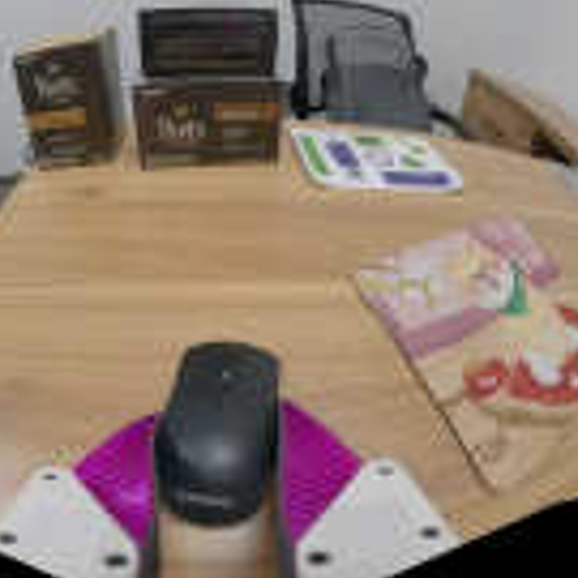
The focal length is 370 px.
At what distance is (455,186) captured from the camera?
0.40 m

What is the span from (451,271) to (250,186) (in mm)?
205

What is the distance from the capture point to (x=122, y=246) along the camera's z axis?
28.2cm

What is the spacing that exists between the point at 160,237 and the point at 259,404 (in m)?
0.19

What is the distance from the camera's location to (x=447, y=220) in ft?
1.19

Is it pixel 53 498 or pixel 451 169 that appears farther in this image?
pixel 451 169

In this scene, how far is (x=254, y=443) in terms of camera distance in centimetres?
13.3

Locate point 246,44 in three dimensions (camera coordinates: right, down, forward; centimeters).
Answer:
(-3.1, -22.6, 29.3)

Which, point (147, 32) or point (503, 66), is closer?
point (147, 32)

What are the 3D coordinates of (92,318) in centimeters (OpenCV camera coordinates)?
(-13.4, 2.2, 23.3)

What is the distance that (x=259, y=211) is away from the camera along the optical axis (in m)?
0.33

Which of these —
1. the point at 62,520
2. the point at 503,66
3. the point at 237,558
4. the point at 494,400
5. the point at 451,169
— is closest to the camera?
the point at 62,520

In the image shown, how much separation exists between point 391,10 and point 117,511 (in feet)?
4.54

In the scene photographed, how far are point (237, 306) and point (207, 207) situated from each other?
115mm

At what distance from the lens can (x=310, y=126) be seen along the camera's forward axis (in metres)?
0.47

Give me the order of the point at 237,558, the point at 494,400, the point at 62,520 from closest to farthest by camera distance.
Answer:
1. the point at 62,520
2. the point at 237,558
3. the point at 494,400

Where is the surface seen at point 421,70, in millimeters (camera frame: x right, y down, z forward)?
(442, -655, 962)

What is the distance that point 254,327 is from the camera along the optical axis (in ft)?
0.82

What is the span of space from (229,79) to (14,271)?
26.1cm

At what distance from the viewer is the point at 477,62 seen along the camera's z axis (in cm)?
136.6

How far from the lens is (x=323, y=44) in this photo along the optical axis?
38.29 inches

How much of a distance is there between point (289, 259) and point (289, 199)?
81 millimetres

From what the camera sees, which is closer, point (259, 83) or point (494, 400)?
point (494, 400)
